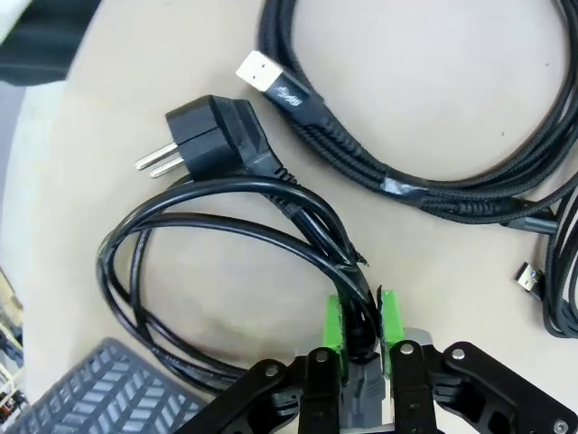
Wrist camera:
Q1. Where in the image do you see a plug, and how far from the camera (in cm)? Answer "N/A" if you can't see it.
A1. [212, 136], 12.0 cm

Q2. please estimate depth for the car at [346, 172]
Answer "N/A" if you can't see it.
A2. N/A

